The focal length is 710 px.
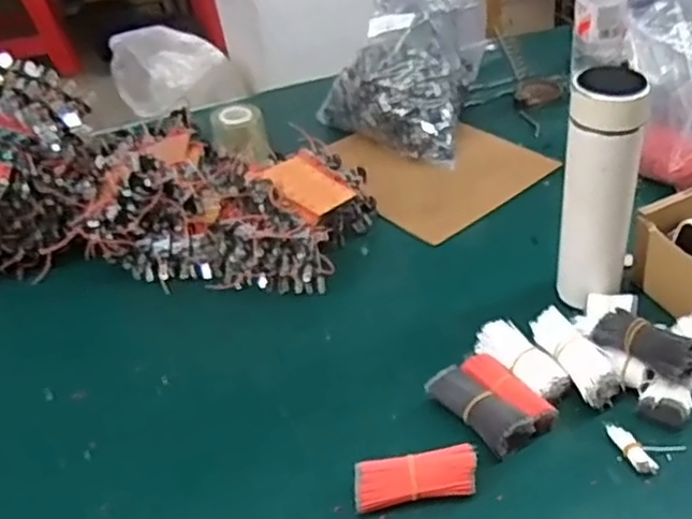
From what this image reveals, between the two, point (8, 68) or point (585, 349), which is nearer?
point (585, 349)

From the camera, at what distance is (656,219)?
660 millimetres

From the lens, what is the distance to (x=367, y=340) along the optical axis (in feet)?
2.236

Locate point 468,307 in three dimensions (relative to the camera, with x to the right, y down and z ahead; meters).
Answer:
(0.124, 0.048, 0.705)

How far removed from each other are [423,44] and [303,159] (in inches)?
8.68

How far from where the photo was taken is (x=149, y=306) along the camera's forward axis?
0.758 m

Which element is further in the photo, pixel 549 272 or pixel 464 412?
pixel 549 272

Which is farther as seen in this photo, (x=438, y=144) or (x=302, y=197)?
(x=438, y=144)

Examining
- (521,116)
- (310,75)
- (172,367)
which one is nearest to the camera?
(172,367)

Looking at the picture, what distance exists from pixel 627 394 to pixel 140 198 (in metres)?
0.505

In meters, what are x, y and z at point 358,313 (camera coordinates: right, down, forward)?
(0.015, 0.055, 0.718)

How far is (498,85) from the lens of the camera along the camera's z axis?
106.7 centimetres

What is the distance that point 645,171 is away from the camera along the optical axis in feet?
2.676

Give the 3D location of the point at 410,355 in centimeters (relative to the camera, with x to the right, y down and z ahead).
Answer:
(6.1, 9.0, 65.8)

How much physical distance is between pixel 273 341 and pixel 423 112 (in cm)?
36.9

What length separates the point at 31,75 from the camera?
2.770 feet

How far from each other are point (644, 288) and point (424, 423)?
0.272 metres

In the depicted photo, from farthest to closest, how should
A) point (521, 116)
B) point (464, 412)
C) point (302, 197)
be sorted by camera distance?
point (521, 116), point (302, 197), point (464, 412)

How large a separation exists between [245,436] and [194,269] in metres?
0.238

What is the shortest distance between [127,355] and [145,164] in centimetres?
18.9

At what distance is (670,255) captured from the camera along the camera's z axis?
0.610 m

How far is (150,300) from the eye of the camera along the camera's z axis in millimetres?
764

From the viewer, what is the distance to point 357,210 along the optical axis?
802 mm
